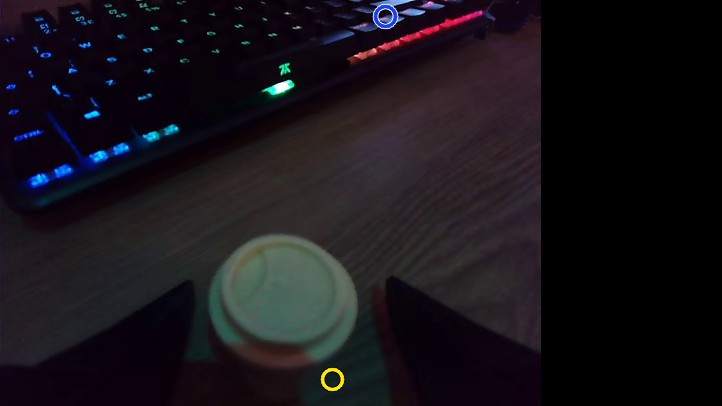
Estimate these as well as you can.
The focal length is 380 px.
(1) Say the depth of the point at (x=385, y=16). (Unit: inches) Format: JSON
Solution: {"answer_in": 9.8}
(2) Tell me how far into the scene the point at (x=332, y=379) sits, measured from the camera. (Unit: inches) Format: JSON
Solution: {"answer_in": 4.6}
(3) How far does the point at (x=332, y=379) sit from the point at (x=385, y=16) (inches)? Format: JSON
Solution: {"answer_in": 8.9}
